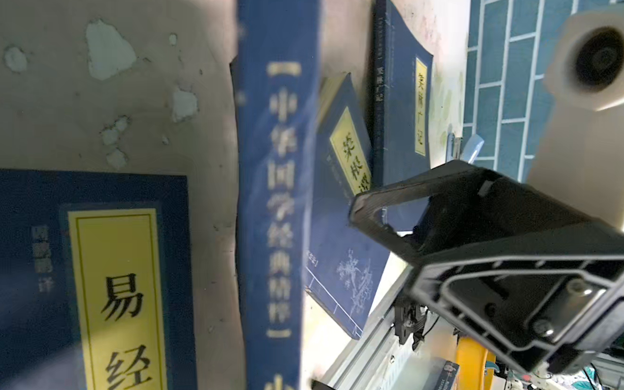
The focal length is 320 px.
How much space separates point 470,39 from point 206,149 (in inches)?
26.04

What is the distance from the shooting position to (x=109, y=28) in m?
0.125

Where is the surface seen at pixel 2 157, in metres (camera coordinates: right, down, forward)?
(-0.101, -0.012, 0.094)

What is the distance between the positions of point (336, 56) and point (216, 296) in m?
0.191

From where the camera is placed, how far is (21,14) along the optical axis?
10.2 cm

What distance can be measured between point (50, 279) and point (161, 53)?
0.099m

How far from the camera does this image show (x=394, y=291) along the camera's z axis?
0.411m

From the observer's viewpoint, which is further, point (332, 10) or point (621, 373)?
point (621, 373)

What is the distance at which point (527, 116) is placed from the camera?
65.8cm

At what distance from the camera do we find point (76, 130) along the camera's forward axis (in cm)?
11.3

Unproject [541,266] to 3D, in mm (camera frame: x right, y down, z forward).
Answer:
(94, 29, 142)

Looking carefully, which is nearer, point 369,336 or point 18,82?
point 18,82

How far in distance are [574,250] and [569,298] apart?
19 millimetres

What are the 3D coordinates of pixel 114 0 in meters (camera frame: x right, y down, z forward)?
(-0.077, -0.069, 0.127)

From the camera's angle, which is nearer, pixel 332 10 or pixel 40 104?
pixel 40 104

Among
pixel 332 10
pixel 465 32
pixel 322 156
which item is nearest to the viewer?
pixel 322 156

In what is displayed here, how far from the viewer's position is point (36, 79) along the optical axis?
10.4cm

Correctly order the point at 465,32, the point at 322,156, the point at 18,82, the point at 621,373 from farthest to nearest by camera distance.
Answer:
the point at 621,373, the point at 465,32, the point at 322,156, the point at 18,82

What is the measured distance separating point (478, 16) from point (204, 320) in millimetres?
707

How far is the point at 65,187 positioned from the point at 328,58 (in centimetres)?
20.4

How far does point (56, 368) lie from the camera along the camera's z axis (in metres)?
0.088

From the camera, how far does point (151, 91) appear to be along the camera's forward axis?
13.8 cm

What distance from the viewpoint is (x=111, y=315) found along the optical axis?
0.338ft
